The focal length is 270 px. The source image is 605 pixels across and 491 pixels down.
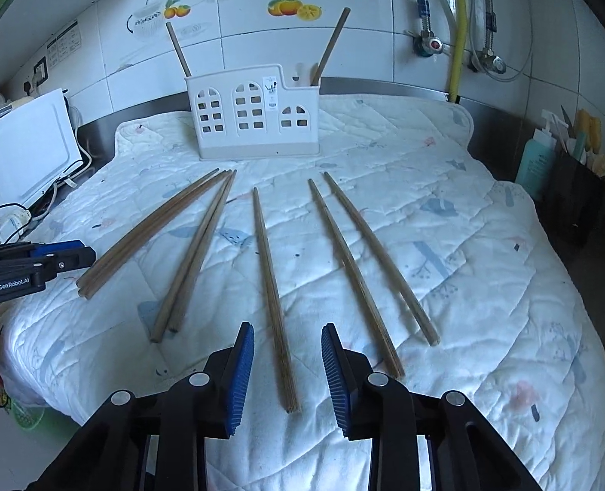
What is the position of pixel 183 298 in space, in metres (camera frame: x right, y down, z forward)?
(-0.084, 0.037, 0.171)

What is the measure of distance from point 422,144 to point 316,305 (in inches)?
16.55

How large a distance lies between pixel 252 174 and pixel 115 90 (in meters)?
0.515

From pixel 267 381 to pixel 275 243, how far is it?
118 mm

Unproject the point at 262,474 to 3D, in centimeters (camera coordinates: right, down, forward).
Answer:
(-1.7, 10.7, 8.8)

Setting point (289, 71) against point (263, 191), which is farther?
point (289, 71)

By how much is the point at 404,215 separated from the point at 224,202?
186 millimetres

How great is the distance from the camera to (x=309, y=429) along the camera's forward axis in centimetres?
10.6

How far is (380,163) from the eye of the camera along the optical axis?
0.358 meters

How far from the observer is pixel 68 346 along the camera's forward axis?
13.2 cm

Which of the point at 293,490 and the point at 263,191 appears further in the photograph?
the point at 263,191

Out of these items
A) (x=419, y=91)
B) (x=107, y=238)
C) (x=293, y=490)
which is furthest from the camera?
(x=419, y=91)

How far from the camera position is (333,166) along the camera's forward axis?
34.4 cm

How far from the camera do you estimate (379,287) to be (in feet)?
0.582

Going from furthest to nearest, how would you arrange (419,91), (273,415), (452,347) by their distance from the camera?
(419,91), (452,347), (273,415)

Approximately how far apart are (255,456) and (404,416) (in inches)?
3.25

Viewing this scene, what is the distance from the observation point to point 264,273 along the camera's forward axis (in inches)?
7.57

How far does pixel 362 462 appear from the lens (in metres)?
0.092

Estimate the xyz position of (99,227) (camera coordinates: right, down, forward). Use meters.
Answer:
(-0.249, -0.028, 0.256)

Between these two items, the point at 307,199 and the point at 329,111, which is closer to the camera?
the point at 307,199

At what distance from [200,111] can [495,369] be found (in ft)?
1.469

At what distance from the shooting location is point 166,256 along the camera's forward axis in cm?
21.0

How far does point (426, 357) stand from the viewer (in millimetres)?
132
